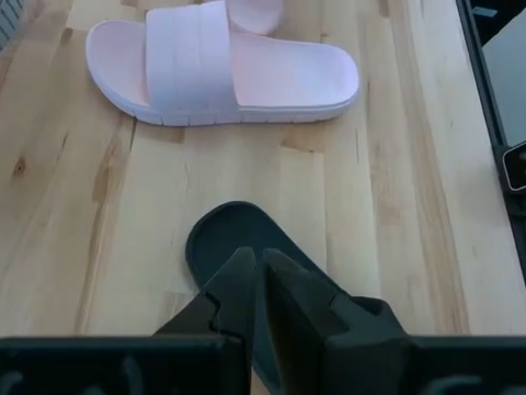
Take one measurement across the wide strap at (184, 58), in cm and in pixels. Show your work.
True size ≈ 6.9 cm
Opposite edges: (145, 63), (229, 54)
Size in pixels = √((229 − 145)² + (63 − 54)²) = 84 px
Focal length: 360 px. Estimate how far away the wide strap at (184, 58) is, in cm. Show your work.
Depth = focal length × true size ÷ size in pixels = 360 × 6.9 ÷ 84 = 29.6 cm
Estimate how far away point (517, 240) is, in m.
0.334
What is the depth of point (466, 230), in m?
0.330
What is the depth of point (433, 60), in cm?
41.1
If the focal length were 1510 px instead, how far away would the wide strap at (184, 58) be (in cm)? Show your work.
Depth = focal length × true size ÷ size in pixels = 1510 × 6.9 ÷ 84 = 124.0 cm
